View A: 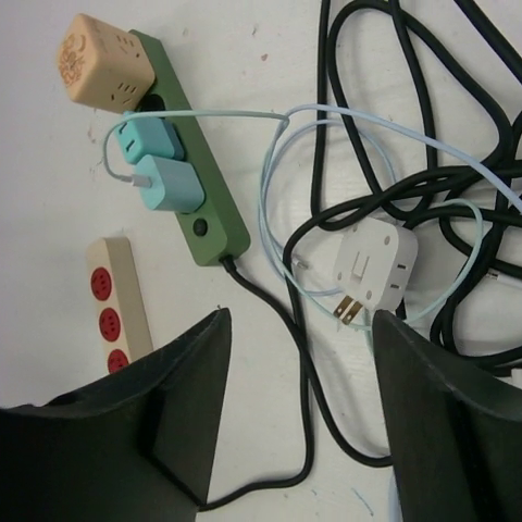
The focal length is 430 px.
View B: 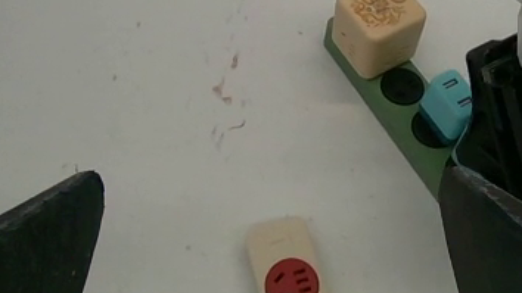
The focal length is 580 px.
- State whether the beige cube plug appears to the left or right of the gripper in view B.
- right
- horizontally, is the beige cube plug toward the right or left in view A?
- left
